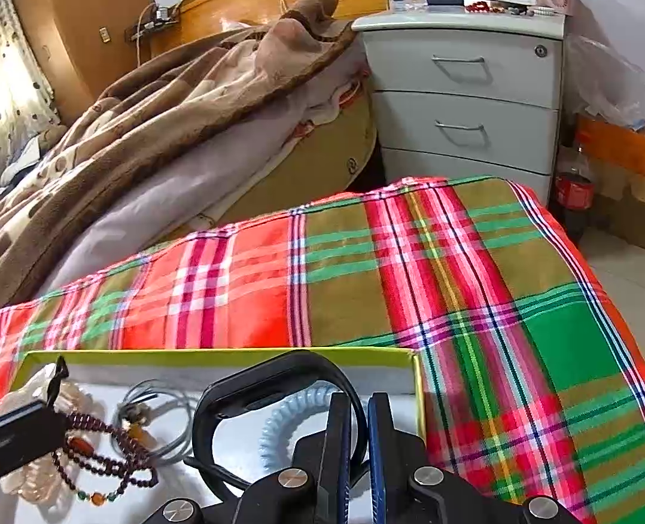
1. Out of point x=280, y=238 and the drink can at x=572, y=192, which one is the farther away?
The drink can at x=572, y=192
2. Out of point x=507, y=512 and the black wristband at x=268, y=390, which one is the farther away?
The black wristband at x=268, y=390
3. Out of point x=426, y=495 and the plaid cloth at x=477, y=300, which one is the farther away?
The plaid cloth at x=477, y=300
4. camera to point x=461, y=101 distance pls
63.1 cm
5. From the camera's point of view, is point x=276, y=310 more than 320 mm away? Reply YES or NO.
NO
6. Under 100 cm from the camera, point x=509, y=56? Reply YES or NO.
YES
